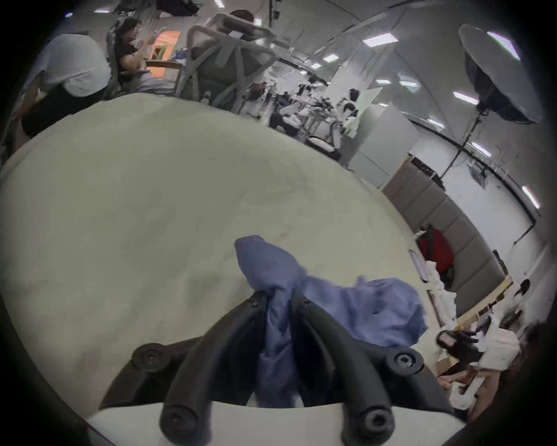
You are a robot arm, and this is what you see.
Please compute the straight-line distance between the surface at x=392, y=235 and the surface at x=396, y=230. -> 5.3 inches
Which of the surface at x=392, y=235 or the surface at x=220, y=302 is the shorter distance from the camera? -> the surface at x=220, y=302
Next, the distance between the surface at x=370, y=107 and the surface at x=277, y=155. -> 144.3 inches
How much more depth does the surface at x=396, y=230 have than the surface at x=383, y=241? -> 6.8 inches
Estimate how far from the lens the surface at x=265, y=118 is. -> 137.9 inches
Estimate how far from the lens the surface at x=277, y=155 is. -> 21.9 inches
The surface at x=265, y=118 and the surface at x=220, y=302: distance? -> 168.0 inches
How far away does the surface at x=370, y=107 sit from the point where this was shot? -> 104.1 inches
